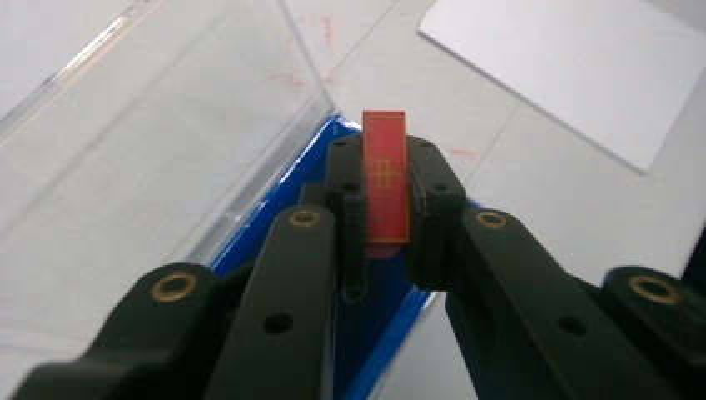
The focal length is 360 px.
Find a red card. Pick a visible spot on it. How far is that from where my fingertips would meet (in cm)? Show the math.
Where the fingertips would meet: pixel (369, 184), depth ≈ 10.8 cm
Red card: pixel (383, 122), depth ≈ 10.4 cm
Ahead = object depth - fingertip depth = 10.4 - 10.8 = -0.4 cm
Right of the fingertips ≈ 0.4 cm
Down from the fingertips ≈ -1.8 cm
Straight-line distance = √(ahead² + right² + down²) = √((-0.4)² + 0.4² + (-1.8)²) = 1.9 cm
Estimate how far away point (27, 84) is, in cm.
18.7
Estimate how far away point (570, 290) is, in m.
0.06
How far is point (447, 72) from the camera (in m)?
0.20
